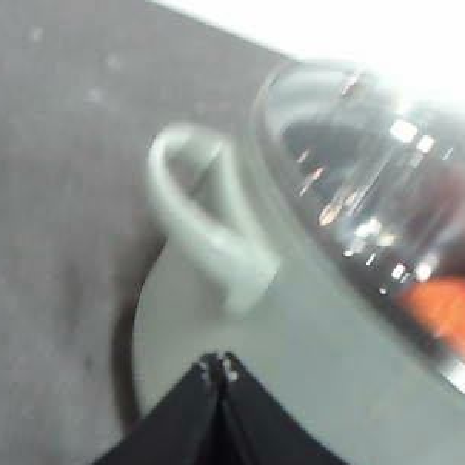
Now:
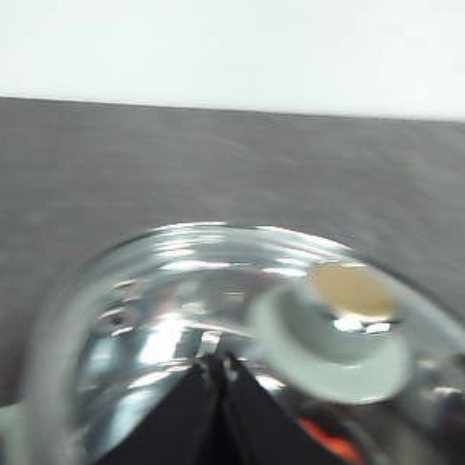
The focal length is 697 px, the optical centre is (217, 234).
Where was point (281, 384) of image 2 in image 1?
out of view
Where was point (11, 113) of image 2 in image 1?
[194, 28]
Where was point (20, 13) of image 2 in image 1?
out of view
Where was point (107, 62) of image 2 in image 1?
[295, 10]
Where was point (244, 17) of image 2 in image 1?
[441, 5]
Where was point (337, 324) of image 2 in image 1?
out of view
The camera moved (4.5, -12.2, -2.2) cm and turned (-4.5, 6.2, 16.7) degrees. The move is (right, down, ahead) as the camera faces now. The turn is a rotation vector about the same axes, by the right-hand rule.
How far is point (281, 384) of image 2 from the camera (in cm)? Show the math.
Match in image 1: out of view, so can't triangulate
Depth by eye ~ 28.4 cm
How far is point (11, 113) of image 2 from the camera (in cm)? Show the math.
Match in image 1: (194, 28)
Lens distortion: small
Without the rotation = (194, 28) rotated by (4.5, -6.2, -16.7) degrees = (48, -8)
Shift in y = -8 - 113 = -121 px
Pixels from centre = -8 - 234 = -242 px
Depth = (focal length * move down - pixels from centre * move ahead) / shift = (697 * (-12.2) - (-242) * (-2.2)) / (-121) = (-8503.4 - 532.4) / (-121) = -9035.8 / (-121) = 74.7 cm
